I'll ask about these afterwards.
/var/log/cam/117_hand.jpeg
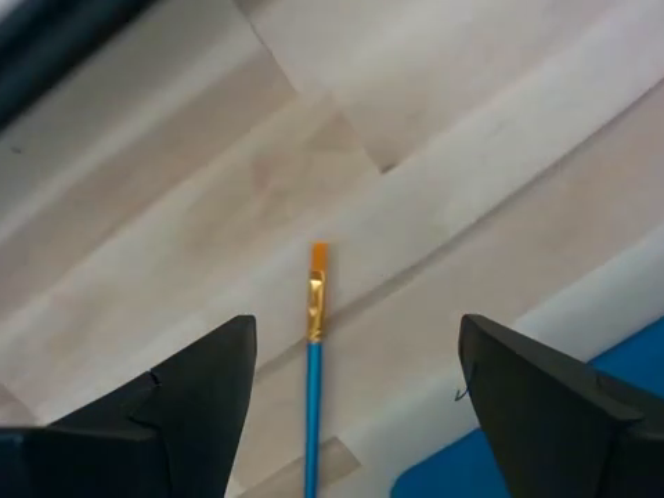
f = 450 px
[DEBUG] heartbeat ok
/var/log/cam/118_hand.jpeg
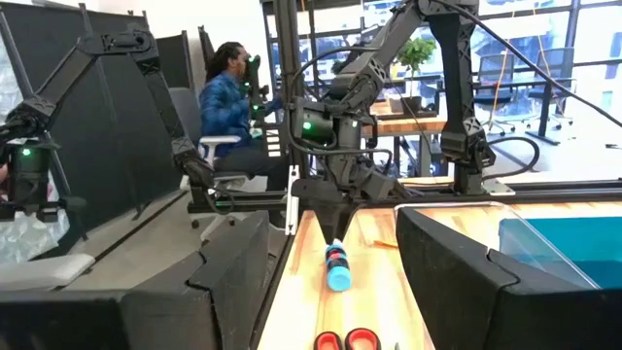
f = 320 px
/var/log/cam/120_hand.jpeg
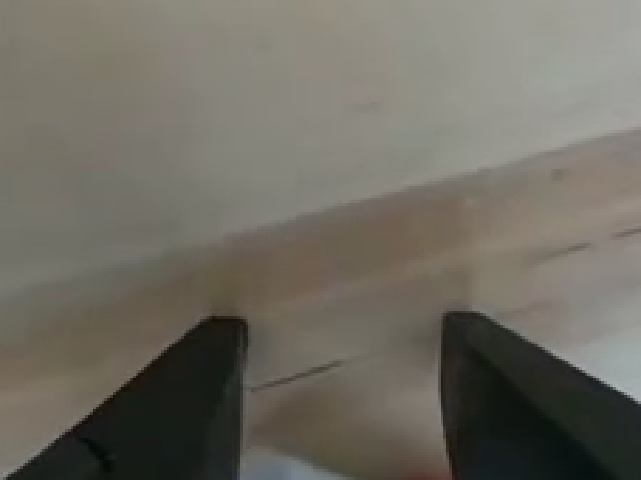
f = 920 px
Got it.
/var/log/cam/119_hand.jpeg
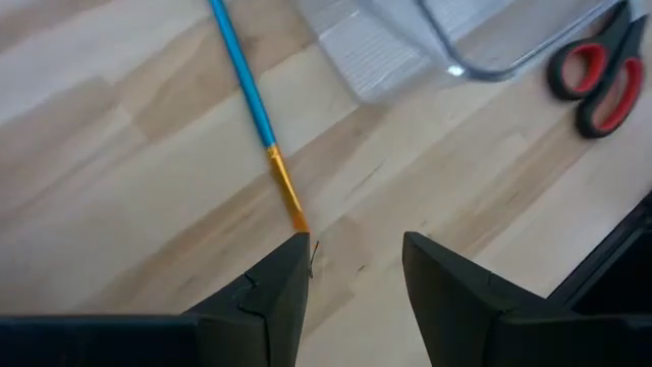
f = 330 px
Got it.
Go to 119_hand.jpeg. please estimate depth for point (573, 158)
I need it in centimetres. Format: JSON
{"answer_cm": 25.2}
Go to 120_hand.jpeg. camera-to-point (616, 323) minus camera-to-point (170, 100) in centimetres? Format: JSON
{"answer_cm": 2.5}
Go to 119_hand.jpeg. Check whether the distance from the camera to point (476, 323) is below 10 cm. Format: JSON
{"answer": true}
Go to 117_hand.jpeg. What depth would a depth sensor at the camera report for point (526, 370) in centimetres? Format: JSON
{"answer_cm": 7.9}
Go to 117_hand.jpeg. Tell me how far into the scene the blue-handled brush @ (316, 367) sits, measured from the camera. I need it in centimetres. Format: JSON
{"answer_cm": 19.2}
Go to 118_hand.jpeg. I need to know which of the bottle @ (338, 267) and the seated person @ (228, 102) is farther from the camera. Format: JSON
{"answer": "seated person"}
